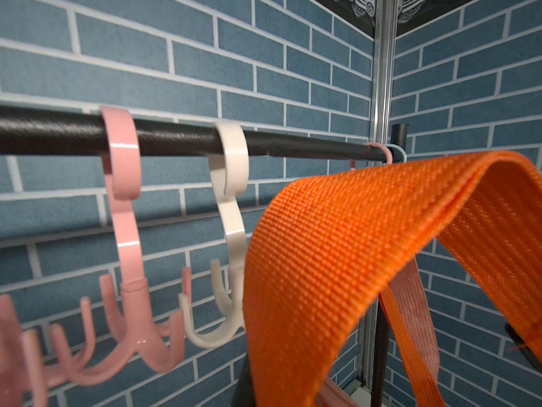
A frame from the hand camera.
**Question:** Need depth of point (123,154) from the camera. Give it in inches. Reply in plain English.
**Answer:** The distance between the lens and point (123,154) is 3.6 inches.

**Question:** Need depth of point (441,377) from the camera. Give it in inches. Reply in plain English.
**Answer:** The distance between the lens and point (441,377) is 21.1 inches.

**Question:** Need depth of point (58,125) from the camera. Give it in inches. Reply in plain English.
**Answer:** The distance between the lens and point (58,125) is 3.3 inches.

**Question:** Need depth of point (55,216) from the camera. Give it in inches. Reply in plain English.
**Answer:** The distance between the lens and point (55,216) is 8.9 inches.

**Question:** Need depth of point (455,39) from the camera. Give it in inches. Reply in plain English.
**Answer:** The distance between the lens and point (455,39) is 19.0 inches.

**Question:** Need depth of point (203,273) from the camera. Give it in inches. Reply in plain English.
**Answer:** The distance between the lens and point (203,273) is 13.1 inches.

